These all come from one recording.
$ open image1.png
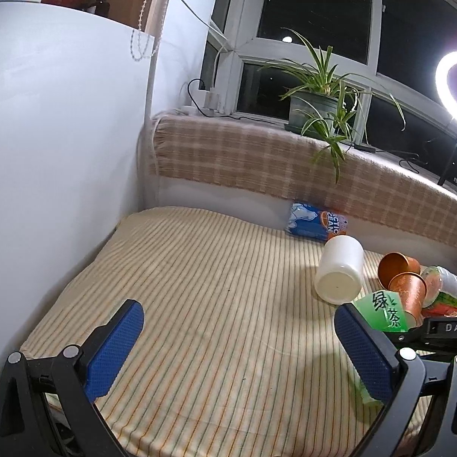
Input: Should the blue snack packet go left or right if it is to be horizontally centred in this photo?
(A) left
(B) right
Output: (A) left
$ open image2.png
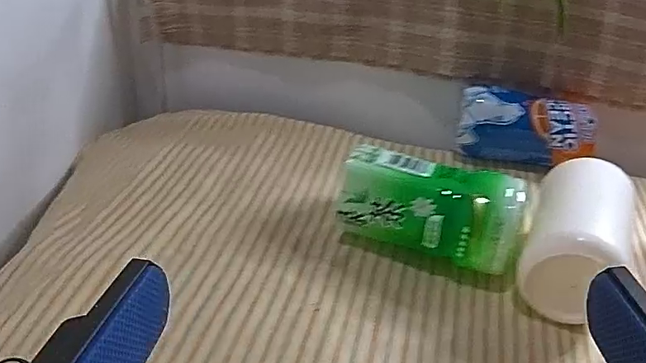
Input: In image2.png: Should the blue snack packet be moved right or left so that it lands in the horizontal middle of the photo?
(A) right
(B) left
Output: (B) left
